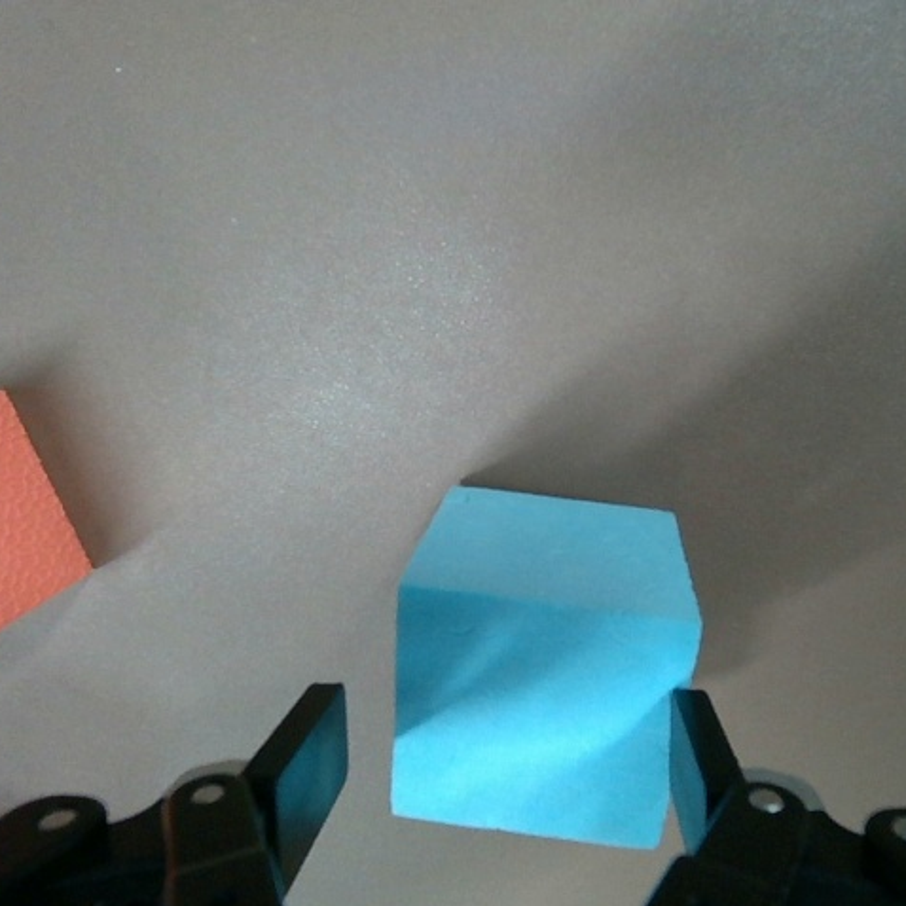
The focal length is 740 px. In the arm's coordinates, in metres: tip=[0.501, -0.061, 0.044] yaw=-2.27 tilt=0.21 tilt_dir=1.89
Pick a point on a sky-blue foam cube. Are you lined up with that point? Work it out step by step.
Sky-blue foam cube: at (544, 664)
Spot straight below the gripper: (507, 740)
Error right in the image: about 0.011 m
Error up in the image: about 0.025 m
Image right, in the arm's axes = (cos(yaw), sin(yaw)) = (cos(-2.27), sin(-2.27)) = (-0.644, -0.765)
Image up, in the arm's axes = (-sin(yaw), cos(yaw)) = (0.765, -0.644)
Move = error right * image right + error up * image up = 0.011 * (-0.644, -0.765) + 0.025 * (0.765, -0.644) = (0.012, -0.025) m
Goal = tip + move = (0.501, -0.061) + (0.012, -0.025) = (0.513, -0.086) m
Length of the move = sqrt(0.012^2 + (-0.025)^2) = 0.028 m
Lined up (within 0.02 m)? 0.028 >= 0.02, so no
